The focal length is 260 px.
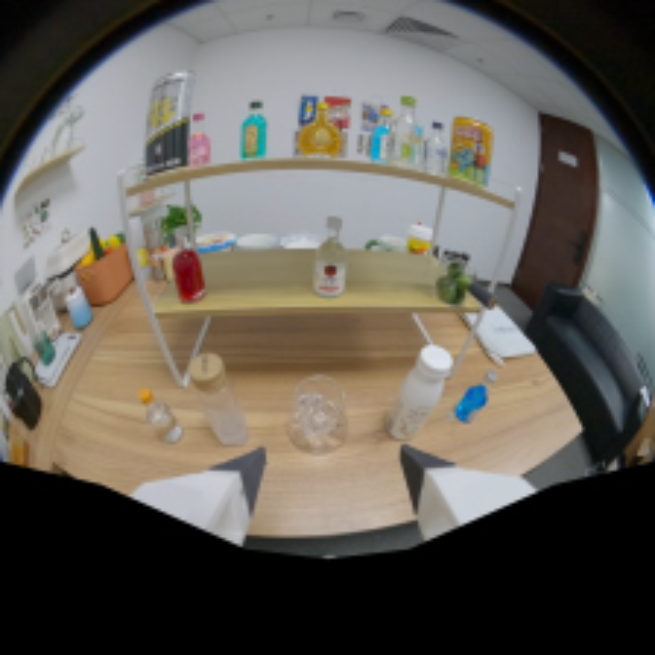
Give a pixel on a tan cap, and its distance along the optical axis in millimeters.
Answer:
[206,369], 233 millimeters

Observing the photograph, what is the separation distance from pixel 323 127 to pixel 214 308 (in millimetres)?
292

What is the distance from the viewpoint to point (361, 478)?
0.290 m

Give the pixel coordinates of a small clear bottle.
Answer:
(331, 267)

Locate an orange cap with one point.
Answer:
(144, 396)

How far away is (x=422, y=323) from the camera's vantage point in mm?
570

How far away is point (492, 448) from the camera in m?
0.313

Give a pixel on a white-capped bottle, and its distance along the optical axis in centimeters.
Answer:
(419, 390), 26.2 centimeters

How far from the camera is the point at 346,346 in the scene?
1.619 ft

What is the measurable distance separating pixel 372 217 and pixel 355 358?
1858 mm

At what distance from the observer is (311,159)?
199 mm

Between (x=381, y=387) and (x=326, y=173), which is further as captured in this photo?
(x=326, y=173)

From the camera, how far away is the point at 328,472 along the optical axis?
29.6 cm

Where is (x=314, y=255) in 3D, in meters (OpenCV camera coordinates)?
(-0.023, -0.128, 0.433)

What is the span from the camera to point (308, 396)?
34.4cm

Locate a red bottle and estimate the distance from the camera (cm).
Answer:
(188, 273), 27.5 cm

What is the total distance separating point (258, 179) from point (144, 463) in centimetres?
200.7

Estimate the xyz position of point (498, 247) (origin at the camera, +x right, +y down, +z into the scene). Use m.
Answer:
(1.879, -0.906, 2.239)

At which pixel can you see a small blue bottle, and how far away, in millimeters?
[469, 402], 342 millimeters

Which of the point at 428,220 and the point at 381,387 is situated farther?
the point at 428,220

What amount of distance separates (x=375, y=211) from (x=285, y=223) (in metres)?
0.766

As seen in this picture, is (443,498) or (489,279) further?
(489,279)

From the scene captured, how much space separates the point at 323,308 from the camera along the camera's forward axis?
309 mm
